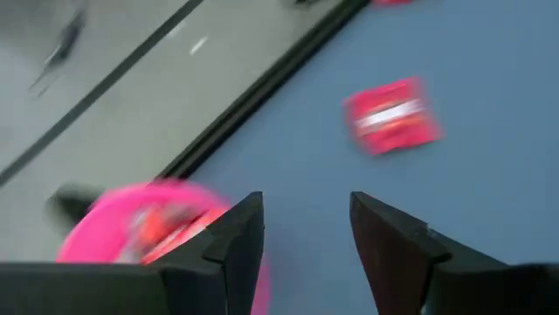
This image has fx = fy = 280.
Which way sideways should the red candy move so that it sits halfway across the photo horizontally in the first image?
left
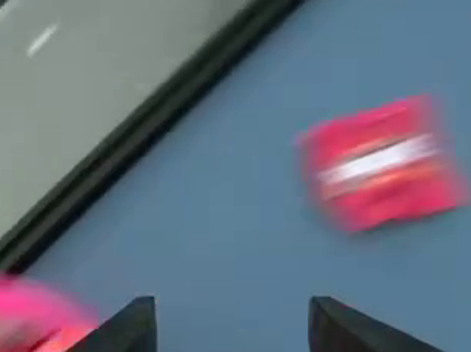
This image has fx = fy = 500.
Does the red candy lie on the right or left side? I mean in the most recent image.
right
